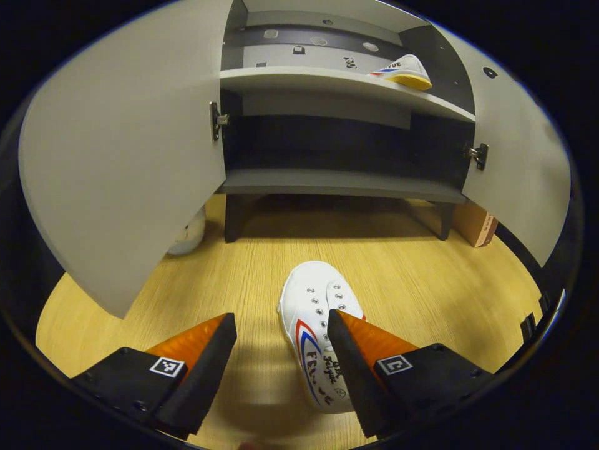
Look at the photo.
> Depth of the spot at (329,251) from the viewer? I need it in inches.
12.6 in
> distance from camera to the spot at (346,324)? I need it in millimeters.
120 mm
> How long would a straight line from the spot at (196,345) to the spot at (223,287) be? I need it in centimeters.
16.4 cm
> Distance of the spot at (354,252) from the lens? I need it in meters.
0.320 m
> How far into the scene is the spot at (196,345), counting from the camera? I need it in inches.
3.3 in
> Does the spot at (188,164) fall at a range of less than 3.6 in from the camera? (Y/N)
N
